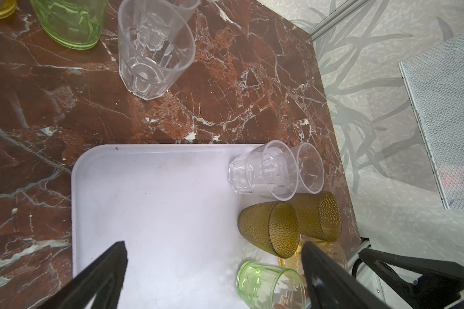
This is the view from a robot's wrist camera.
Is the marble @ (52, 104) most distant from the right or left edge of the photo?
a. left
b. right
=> b
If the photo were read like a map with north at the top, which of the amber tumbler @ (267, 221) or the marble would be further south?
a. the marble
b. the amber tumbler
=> b
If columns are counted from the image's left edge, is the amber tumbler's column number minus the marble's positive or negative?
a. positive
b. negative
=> a
